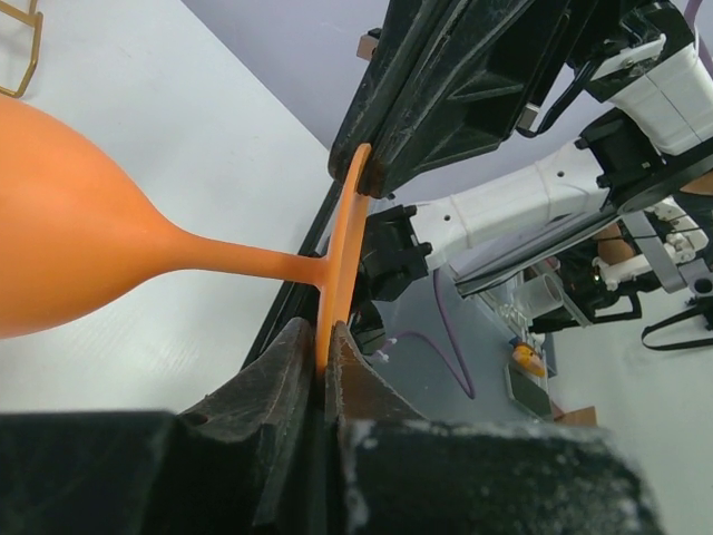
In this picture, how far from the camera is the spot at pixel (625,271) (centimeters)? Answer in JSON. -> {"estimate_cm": 138.4}
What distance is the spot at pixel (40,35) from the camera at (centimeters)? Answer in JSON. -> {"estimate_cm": 47.4}
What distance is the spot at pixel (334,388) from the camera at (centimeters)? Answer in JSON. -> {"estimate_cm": 9.1}
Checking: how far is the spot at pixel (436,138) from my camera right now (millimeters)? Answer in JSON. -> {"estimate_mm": 163}
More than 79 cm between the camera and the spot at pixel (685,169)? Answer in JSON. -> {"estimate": false}
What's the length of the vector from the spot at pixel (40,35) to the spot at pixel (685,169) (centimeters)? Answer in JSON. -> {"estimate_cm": 63.3}
